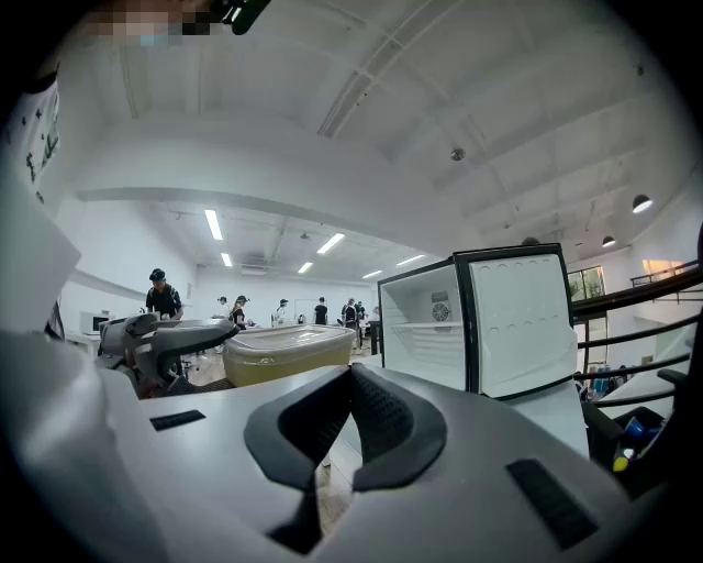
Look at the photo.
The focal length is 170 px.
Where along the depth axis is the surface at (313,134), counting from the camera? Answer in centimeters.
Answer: Close to 172.3 centimeters.
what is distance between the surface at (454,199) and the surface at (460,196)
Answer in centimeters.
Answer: approx 15.8 centimeters
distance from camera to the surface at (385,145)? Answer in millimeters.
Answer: 2065 millimeters from the camera.
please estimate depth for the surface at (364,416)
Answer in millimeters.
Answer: Close to 85 millimeters.
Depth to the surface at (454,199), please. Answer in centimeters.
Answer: It's about 300.4 centimeters away.
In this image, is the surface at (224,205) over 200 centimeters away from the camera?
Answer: no
